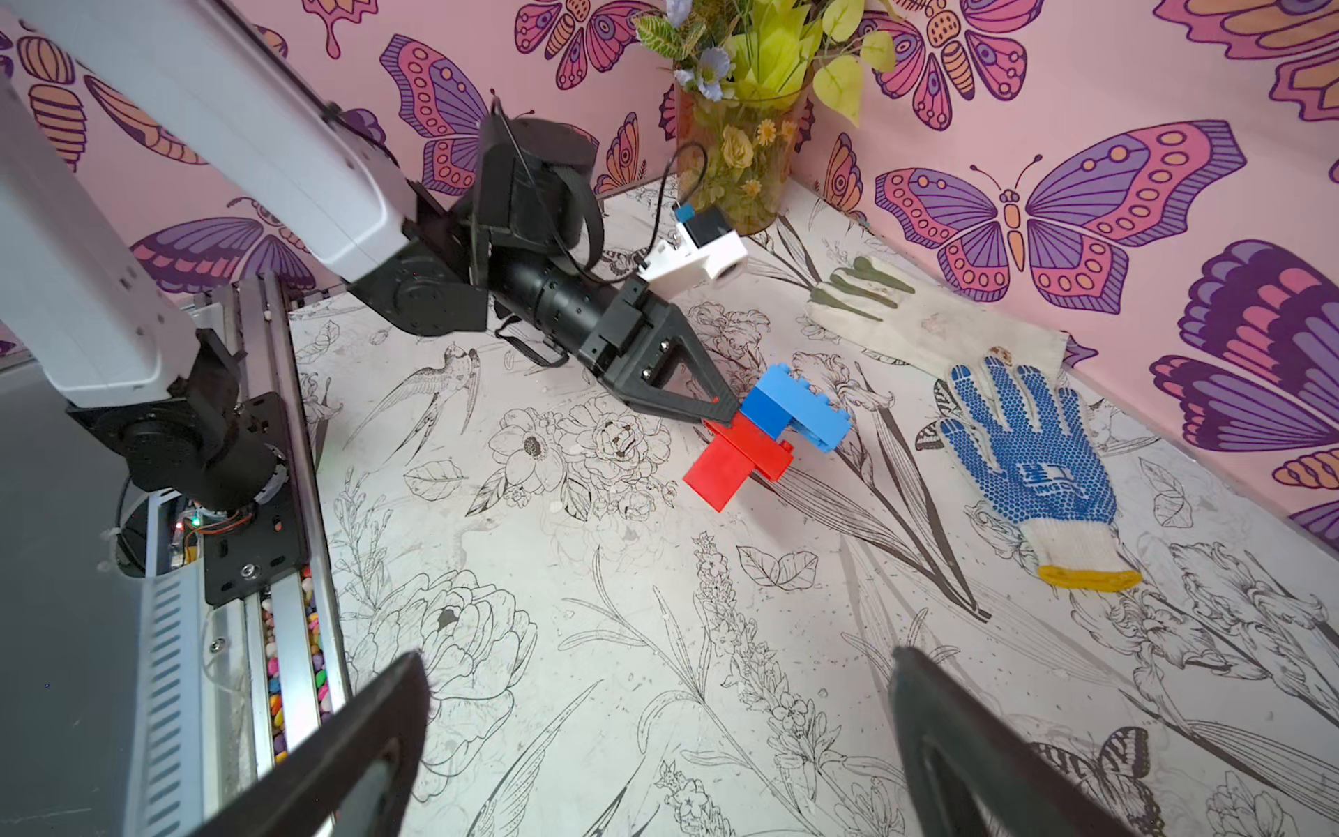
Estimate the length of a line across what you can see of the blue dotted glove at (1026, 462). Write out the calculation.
True span ≈ 21.5 cm
Endpoints: (989, 357), (1071, 587)
Span in the image = √((1071 - 989)² + (587 - 357)²) = 244 px
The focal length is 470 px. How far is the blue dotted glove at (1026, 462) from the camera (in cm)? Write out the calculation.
Depth = focal length × true span / span in the image = 470 × 21.5 / 244 = 41.4 cm
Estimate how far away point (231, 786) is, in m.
0.30
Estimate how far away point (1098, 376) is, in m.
0.51
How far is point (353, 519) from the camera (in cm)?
41.3
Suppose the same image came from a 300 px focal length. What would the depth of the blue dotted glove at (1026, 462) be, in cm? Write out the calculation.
Depth = focal length × true span / span in the image = 300 × 21.5 / 244 = 26.4 cm
